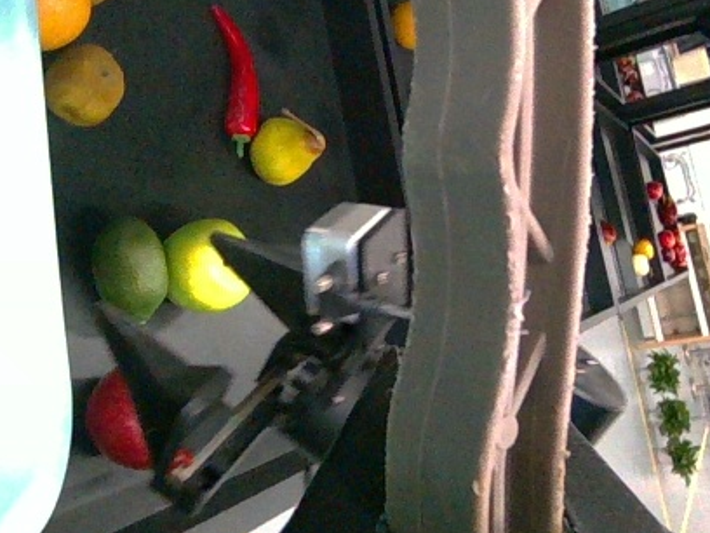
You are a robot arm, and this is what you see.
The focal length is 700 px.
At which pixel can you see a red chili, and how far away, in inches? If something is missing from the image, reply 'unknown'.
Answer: (239, 79), 29 in
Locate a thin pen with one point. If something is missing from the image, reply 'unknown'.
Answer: unknown
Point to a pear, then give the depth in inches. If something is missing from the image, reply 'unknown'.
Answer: (289, 148), 28 in
